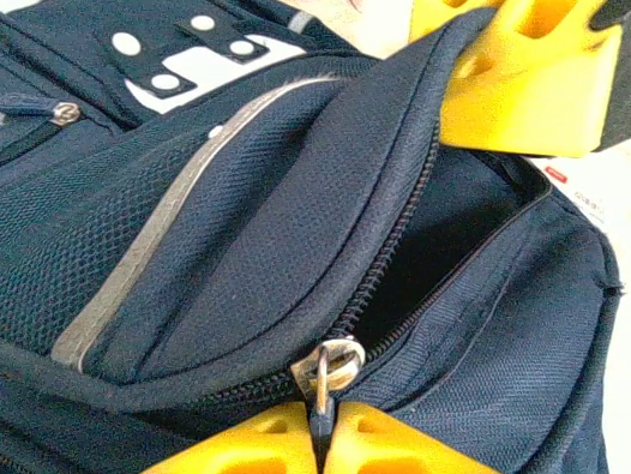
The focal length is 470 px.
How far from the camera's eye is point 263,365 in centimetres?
8.1

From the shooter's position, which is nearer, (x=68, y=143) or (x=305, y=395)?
(x=305, y=395)

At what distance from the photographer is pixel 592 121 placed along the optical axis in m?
0.102

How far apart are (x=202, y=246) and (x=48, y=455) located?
6.2cm

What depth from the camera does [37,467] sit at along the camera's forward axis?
0.106m

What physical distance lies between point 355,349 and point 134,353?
1.70 inches

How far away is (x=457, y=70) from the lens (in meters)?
0.106

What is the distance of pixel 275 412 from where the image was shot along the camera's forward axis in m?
0.084

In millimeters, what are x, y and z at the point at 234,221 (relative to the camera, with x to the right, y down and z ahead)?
(-18, -3, 106)

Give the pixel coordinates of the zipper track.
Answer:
[403,226]

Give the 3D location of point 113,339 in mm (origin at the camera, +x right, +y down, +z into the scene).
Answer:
(-41, 21, 95)

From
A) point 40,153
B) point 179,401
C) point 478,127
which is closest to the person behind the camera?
point 179,401

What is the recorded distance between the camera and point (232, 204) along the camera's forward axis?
106 mm

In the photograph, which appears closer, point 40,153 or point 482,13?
point 482,13

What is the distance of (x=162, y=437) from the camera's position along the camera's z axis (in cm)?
10.0

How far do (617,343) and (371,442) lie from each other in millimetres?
371

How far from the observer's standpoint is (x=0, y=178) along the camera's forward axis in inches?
7.91

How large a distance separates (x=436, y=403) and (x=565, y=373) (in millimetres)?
57
